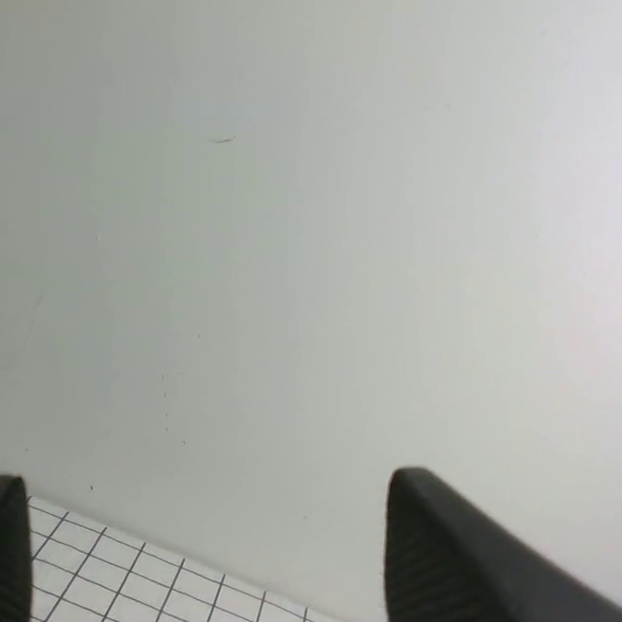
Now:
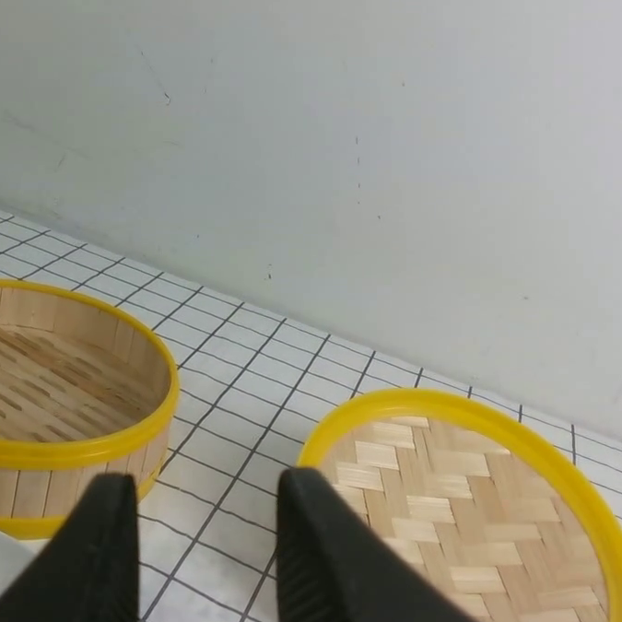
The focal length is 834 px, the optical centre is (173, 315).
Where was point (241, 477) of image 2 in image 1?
out of view
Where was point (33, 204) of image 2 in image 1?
out of view
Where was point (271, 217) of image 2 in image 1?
[90, 437]
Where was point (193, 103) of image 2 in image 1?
[18, 338]
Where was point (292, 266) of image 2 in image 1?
[110, 480]
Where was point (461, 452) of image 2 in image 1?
out of view
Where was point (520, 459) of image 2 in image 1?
out of view
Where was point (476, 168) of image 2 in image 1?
[259, 409]
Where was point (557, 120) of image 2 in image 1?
[320, 377]
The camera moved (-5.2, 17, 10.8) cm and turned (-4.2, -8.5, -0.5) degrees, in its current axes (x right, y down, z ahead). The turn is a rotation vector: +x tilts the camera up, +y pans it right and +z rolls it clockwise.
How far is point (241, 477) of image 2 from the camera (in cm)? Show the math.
Same point in image 1: out of view, so can't triangulate
Estimated depth: about 60.2 cm
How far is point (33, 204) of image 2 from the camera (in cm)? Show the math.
Same point in image 1: out of view, so can't triangulate
Estimated depth: about 97.3 cm
